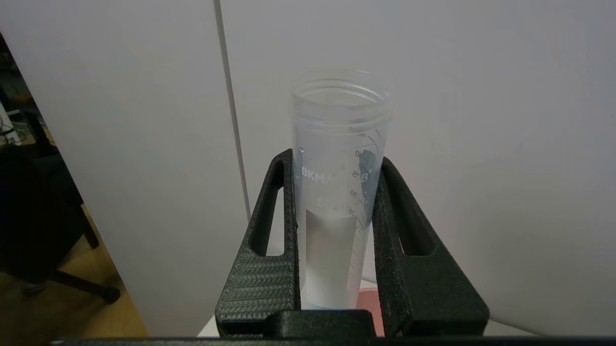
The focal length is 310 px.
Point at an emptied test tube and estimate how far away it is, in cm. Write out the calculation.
Location: (334, 183)
Edge pixels: (295, 189), (376, 189)
Size in pixels = 376 - 295 = 81 px
Physical size ≈ 2.8 cm
Depth = focal length × physical size / size in pixels = 310 × 2.8 / 81 = 10.7 cm
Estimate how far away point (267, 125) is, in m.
0.28
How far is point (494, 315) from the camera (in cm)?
28.8
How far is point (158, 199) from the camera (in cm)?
43.1
